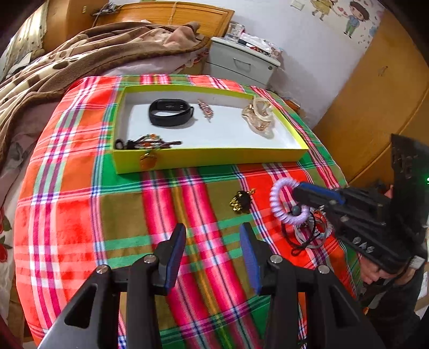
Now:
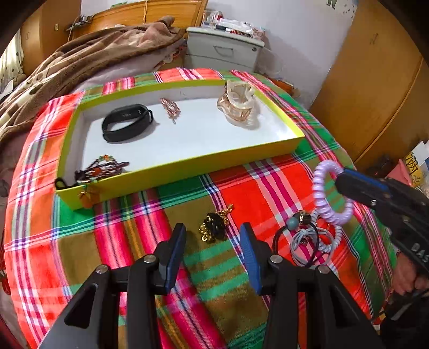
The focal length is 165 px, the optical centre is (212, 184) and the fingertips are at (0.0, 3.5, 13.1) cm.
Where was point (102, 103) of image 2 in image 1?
[145, 91]
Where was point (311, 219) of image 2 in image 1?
[310, 209]
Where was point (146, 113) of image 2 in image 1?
[189, 108]
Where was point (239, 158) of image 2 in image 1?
[259, 157]
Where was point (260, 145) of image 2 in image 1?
[277, 149]
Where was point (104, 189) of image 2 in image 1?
[160, 158]
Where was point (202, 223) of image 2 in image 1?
[233, 198]
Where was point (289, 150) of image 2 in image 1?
[295, 159]
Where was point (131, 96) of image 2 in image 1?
[172, 91]
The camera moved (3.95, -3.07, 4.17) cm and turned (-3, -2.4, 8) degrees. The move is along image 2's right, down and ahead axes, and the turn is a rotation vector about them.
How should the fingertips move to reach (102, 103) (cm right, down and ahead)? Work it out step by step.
Match in image 1: (145, 91)
Lens distortion: too large to triangulate
Depth ≈ 17.4 cm
Right of the camera ≈ -15.4 cm
Down from the camera ≈ -11.4 cm
From the fingertips = (right, down, depth) - fingertips = (-15.4, -11.4, 17.4) - (0.0, 3.5, 13.1) = (-15.4, -14.9, 4.3) cm
Would closing now pinch that exact spot? no
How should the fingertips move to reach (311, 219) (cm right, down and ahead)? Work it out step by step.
Match in image 1: (310, 209)
Lens distortion: too large to triangulate
Depth ≈ 14.0 cm
Right of the camera ≈ 9.9 cm
Down from the camera ≈ 3.5 cm
From the fingertips = (right, down, depth) - fingertips = (9.9, 3.5, 14.0) - (0.0, 3.5, 13.1) = (9.9, 0.0, 0.9) cm
Would closing now pinch that exact spot? no
